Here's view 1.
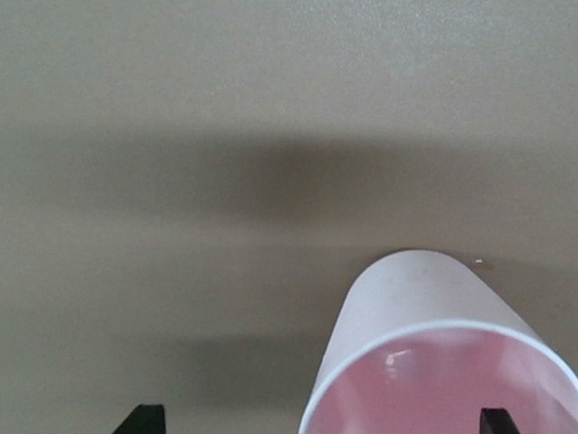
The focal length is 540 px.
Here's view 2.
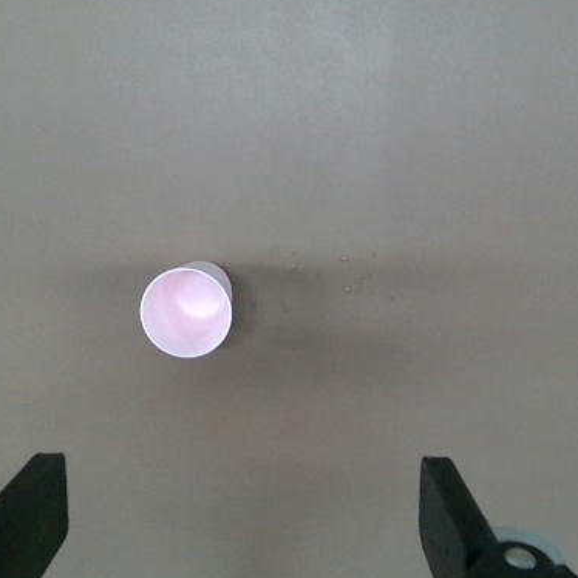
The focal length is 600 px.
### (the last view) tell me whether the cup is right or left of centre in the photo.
left

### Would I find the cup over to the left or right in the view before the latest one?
right

